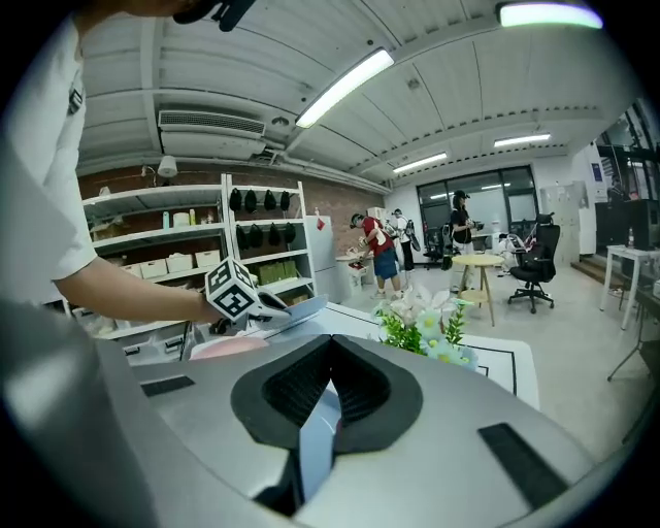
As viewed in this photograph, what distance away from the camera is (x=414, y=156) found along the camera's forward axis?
10.525 ft

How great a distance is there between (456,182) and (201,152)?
592.8 cm

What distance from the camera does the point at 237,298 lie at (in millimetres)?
216

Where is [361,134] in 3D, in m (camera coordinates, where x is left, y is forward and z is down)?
(-0.580, 2.397, -2.254)

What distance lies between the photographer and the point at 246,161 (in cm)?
209.4

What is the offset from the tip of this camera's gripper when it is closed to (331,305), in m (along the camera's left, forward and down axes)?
(-0.016, 0.587, 0.161)

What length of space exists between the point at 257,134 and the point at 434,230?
5.157 m

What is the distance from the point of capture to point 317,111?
1355 mm

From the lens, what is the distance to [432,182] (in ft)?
13.303

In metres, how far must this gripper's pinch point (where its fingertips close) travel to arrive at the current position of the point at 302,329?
0.474

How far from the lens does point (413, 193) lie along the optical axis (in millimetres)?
4601

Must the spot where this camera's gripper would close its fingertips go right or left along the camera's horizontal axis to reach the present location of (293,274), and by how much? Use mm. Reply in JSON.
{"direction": "left", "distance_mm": 540}

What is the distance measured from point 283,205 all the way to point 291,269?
0.932 metres

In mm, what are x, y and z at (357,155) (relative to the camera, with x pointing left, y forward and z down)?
(-630, 3168, -2344)

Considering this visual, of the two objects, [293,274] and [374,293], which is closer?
[293,274]

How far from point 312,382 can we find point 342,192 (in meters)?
4.224

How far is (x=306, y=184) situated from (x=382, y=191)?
2823 millimetres

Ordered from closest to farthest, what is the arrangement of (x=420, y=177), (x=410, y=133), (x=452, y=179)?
(x=410, y=133), (x=452, y=179), (x=420, y=177)

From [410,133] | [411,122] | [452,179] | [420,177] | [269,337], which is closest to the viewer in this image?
[269,337]

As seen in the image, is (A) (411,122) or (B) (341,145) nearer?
(A) (411,122)

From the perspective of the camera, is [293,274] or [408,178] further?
[408,178]

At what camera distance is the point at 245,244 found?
1.615 metres

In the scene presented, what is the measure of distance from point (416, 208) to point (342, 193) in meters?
2.616

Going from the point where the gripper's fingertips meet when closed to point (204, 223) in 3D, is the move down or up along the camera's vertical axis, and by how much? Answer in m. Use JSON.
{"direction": "up", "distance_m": 0.466}

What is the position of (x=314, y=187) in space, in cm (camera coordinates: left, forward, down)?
(33.8, 324.8, -155.6)

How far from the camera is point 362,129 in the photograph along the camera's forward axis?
2.234 m

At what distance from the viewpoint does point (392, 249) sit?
7.570ft
